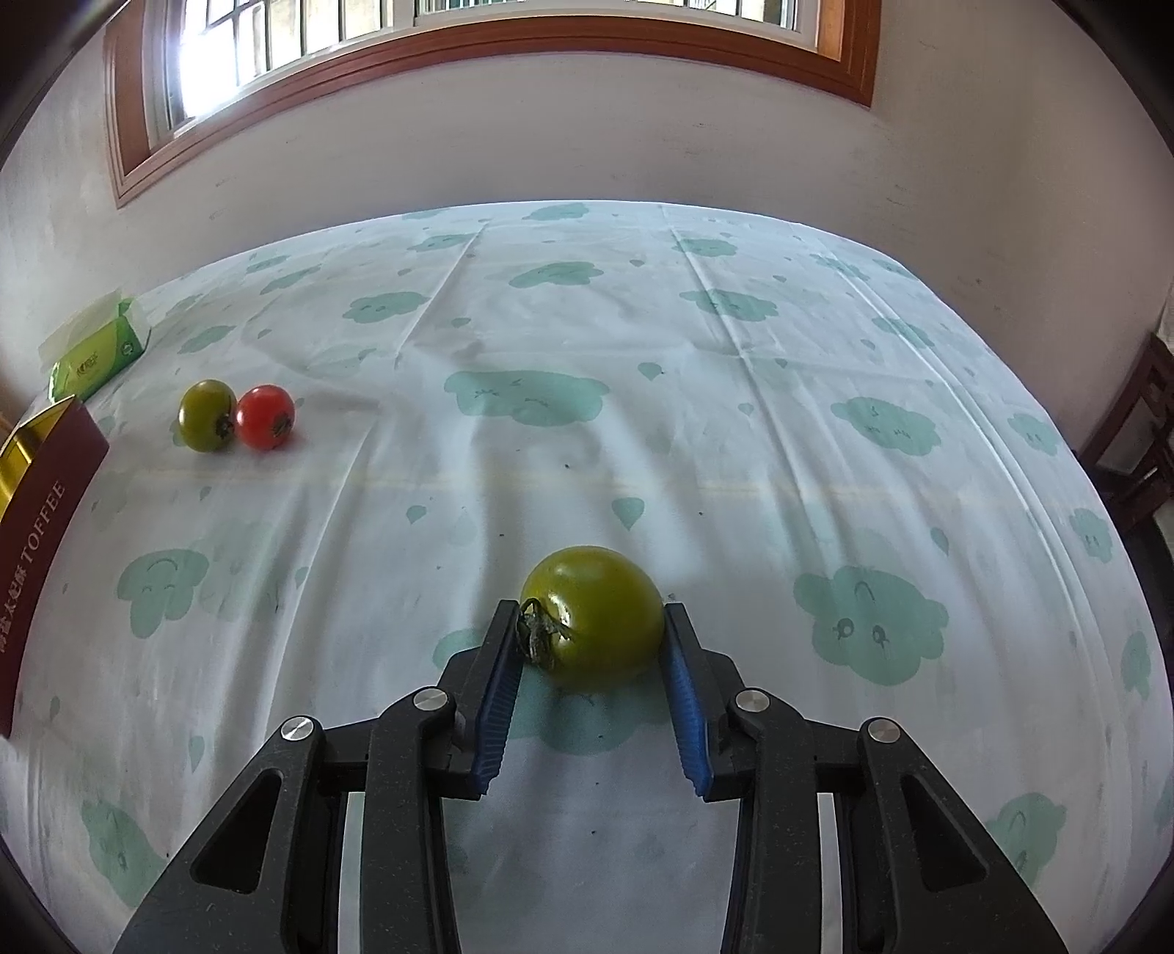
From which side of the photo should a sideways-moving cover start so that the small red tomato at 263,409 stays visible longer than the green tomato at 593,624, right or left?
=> Right.
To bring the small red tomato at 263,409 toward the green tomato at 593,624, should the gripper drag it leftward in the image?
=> No.
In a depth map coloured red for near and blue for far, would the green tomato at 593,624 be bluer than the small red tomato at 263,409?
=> No.
